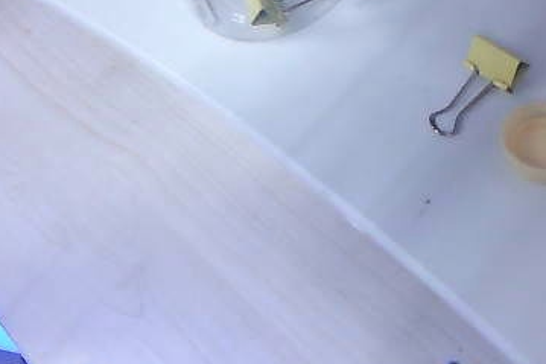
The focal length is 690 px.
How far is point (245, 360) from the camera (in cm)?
33.5
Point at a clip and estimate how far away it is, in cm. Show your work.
Position in the image: (488, 61)
Edges: (454, 134), (501, 49)
Apparent size = √((501 - 454)² + (134 - 49)²) = 97 px
Actual size ≈ 4.3 cm
Depth = focal length × actual size / apparent size = 690 × 4.3 / 97 = 30.6 cm
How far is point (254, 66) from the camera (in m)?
0.35
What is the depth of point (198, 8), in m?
0.37
